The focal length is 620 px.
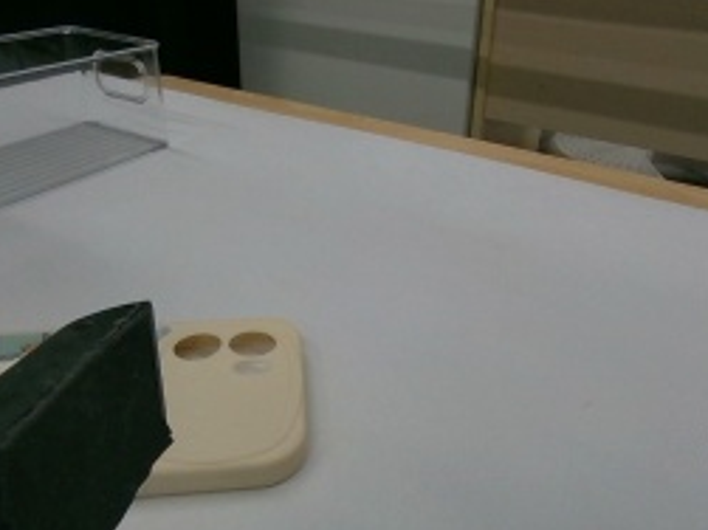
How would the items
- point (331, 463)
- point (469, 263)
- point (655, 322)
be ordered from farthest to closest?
point (469, 263)
point (655, 322)
point (331, 463)

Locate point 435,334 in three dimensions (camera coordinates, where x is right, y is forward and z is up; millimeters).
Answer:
(36, 269, -31)

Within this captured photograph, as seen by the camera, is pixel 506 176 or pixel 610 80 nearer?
pixel 506 176

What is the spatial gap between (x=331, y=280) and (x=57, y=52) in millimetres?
303

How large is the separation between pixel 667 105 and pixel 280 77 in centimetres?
103.6

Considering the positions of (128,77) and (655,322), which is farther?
(128,77)

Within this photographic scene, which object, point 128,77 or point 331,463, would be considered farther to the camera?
point 128,77

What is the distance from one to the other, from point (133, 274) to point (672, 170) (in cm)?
206.1

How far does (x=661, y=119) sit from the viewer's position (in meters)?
1.329

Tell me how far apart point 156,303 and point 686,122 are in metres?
1.344

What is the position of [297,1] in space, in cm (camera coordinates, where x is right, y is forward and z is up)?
(-14.8, 167.2, 70.4)

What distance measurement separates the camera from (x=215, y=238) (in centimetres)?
34.3

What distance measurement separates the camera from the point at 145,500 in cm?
19.3

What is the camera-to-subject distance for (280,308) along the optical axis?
284 mm

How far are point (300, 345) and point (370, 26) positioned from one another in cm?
148.2

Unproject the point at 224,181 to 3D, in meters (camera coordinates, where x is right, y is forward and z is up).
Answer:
(-0.084, 0.409, 0.054)

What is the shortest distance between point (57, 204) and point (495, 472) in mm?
305

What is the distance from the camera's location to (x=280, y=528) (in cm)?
18.4

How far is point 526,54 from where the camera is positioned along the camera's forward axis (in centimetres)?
142.5

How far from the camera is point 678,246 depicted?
0.336m

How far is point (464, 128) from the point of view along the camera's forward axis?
1.561 m

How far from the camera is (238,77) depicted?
1.649 m

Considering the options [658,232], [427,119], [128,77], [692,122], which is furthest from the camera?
[427,119]
